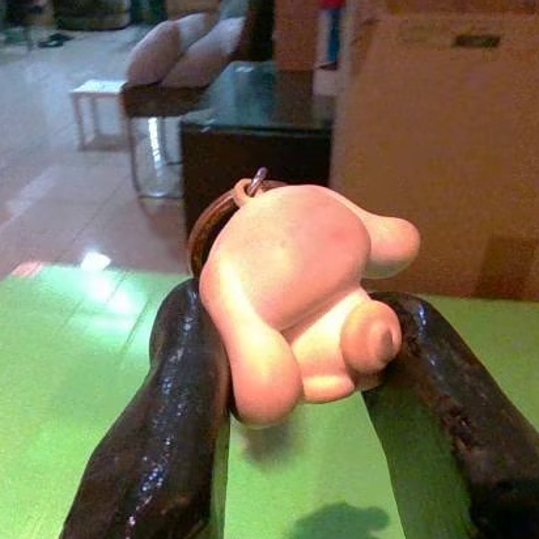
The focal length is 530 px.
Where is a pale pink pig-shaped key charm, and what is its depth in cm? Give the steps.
Pixel: (306, 336)
Edges: (200, 290), (400, 326)
Size in the image = sqrt((400 - 200)^2 + (326 - 290)^2) = 203 px
Physical size: about 3.2 cm
Distance = focal length * physical size / size in the image = 530 * 3.2 / 203 = 8.4 cm
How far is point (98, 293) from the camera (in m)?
0.469
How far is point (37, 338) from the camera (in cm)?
41.4
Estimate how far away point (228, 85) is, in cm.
104.4
